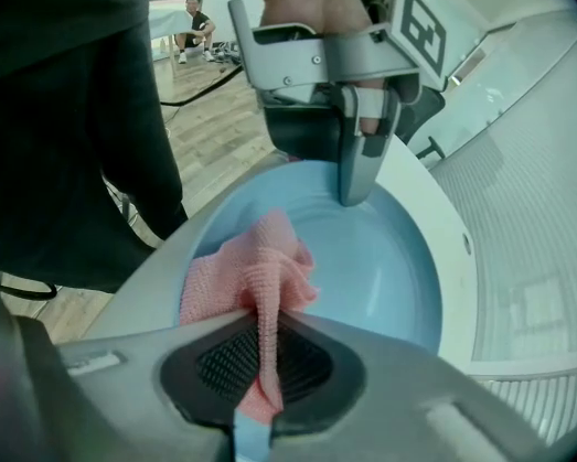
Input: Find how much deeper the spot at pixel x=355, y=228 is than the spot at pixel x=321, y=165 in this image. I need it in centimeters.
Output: The gap is 3.1 centimeters.
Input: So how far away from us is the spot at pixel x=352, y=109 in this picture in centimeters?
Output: It's about 9.4 centimeters away.
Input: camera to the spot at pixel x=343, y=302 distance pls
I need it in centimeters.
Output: Looks like 14.9 centimeters.
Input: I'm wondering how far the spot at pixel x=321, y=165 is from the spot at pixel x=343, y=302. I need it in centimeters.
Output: approx 12.5 centimeters
